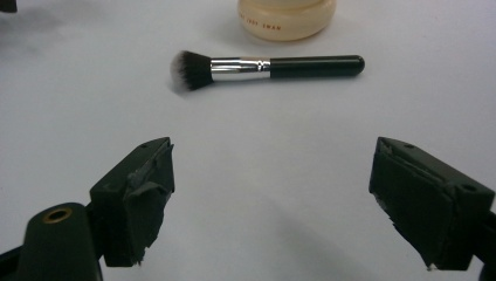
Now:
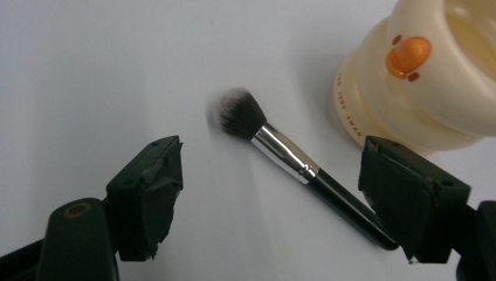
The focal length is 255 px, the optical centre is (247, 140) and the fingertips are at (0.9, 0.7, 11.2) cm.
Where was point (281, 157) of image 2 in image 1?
[239, 70]
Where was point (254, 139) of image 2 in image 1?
[213, 76]
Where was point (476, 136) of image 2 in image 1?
out of view
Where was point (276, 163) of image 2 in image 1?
[240, 79]
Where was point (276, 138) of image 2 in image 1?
[225, 61]
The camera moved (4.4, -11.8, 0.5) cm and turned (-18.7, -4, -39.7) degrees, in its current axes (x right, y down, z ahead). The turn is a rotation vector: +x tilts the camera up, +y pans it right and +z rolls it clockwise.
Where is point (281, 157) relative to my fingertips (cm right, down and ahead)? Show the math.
Match in image 1: (239, 70)
Lens distortion: small
Corrected for the turn = (239, 70) rotated by (18.7, 4, 39.7) degrees = (341, -6)
Parallax in y = -6 - 157 = -163 px
Pixels from centre = -6 - 140 = -146 px
Depth = (focal length * move down - pixels from centre * move ahead) / parallax = (255 * (-11.8) - (-146) * 0.5) / (-163) = (-3009 - (-73)) / (-163) = -2936 / (-163) = 18.0 cm
Right of the camera = (x - centre x) * depth / focal length = (281 - 247) * 18.0 / 255 = 2.4 cm
Down from the camera = (y - centre y) * depth / focal length = (157 - 140) * 18.0 / 255 = 1.2 cm
Offset = (right, down, depth) - fingertips = (2.4, 1.2, 18.0) - (0.9, 0.7, 11.2) = (1.5, 0.5, 6.8) cm
Between the fingers? no
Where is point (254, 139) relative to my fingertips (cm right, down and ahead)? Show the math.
Match in image 1: (213, 76)
Lens distortion: small
Corrected for the turn = (213, 76) rotated by (18.7, 4, 39.7) degrees = (313, -19)
Parallax in y = -19 - 139 = -158 px
Pixels from centre = -19 - 140 = -159 px
Depth = (focal length * move down - pixels from centre * move ahead) / parallax = (255 * (-11.8) - (-159) * 0.5) / (-158) = (-3009 - (-79.5)) / (-158) = -2929.5 / (-158) = 18.5 cm
Right of the camera = (x - centre x) * depth / focal length = (254 - 247) * 18.5 / 255 = 0.5 cm
Down from the camera = (y - centre y) * depth / focal length = (139 - 140) * 18.5 / 255 = -0.1 cm
Offset = (right, down, depth) - fingertips = (0.5, -0.1, 18.5) - (0.9, 0.7, 11.2) = (-0.4, -0.8, 7.3) cm
Between the fingers? no
